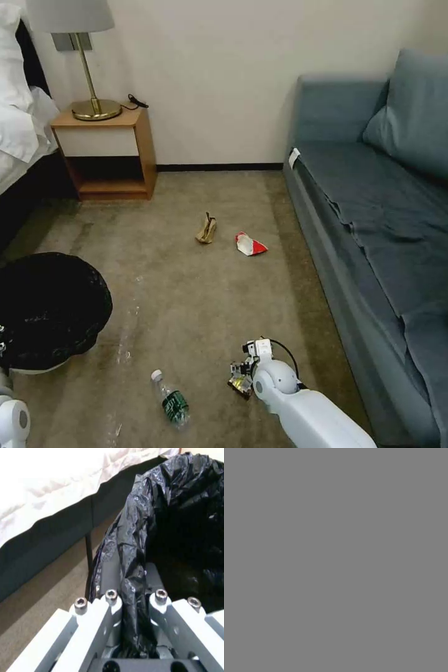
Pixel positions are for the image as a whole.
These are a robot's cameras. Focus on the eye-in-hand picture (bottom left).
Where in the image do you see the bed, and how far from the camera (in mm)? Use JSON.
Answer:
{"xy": [25, 495], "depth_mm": 303}

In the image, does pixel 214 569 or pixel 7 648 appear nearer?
pixel 214 569

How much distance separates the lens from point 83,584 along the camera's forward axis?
2.244ft

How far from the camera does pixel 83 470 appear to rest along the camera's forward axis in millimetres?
393

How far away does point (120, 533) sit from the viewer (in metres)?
0.119

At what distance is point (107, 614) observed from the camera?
8.3cm

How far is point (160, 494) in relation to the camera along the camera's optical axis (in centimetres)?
15.1

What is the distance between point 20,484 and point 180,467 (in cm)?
28.0

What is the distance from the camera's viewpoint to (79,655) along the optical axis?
0.062 meters

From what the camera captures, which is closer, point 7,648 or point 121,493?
point 7,648

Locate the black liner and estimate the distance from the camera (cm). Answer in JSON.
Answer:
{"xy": [133, 572], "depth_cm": 10.3}

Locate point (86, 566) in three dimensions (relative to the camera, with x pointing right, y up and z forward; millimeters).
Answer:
(-125, -25, 755)

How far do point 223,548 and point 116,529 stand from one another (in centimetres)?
14.7

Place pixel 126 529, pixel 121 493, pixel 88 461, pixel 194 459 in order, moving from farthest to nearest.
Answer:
pixel 121 493 → pixel 88 461 → pixel 194 459 → pixel 126 529

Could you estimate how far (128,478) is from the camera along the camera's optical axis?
0.699 m

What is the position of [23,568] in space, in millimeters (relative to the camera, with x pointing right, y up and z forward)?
(-226, -16, 388)

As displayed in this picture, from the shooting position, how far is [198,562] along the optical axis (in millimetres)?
207

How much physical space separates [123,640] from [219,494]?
6.22 inches

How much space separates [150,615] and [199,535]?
138mm
